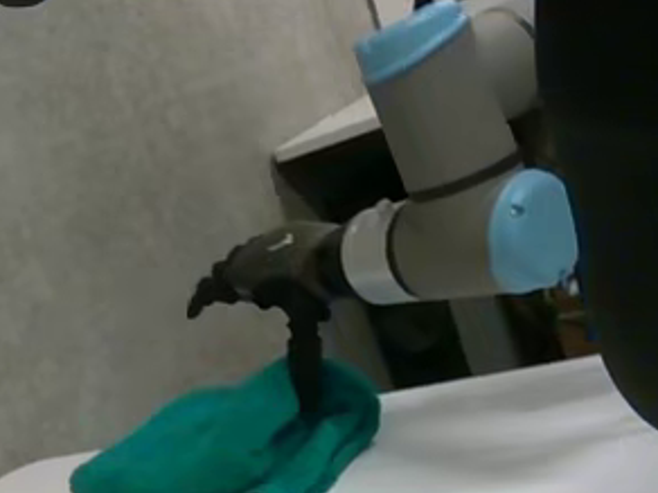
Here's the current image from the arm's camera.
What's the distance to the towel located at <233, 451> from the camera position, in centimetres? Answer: 57.5 cm
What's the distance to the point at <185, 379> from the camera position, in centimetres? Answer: 128.6 cm
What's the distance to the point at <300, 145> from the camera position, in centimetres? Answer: 176.8 cm
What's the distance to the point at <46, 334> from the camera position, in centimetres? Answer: 102.6 cm
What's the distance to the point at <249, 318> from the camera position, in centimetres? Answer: 152.1 cm
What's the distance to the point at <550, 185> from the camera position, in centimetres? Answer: 52.6 cm
